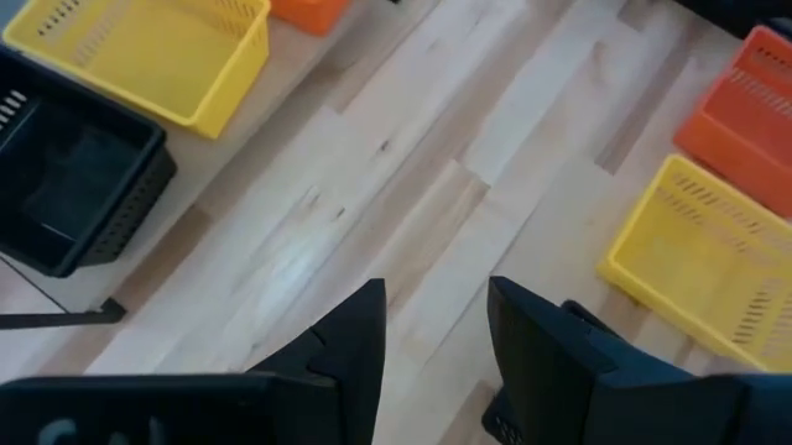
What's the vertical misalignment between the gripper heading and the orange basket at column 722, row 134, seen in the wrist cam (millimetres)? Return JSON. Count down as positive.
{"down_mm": -14}
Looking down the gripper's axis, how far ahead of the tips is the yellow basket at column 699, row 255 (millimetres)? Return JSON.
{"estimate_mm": 232}
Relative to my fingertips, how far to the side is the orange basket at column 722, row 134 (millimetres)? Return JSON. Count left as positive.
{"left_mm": -265}
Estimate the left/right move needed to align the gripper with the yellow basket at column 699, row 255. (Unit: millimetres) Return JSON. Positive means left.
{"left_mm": -260}
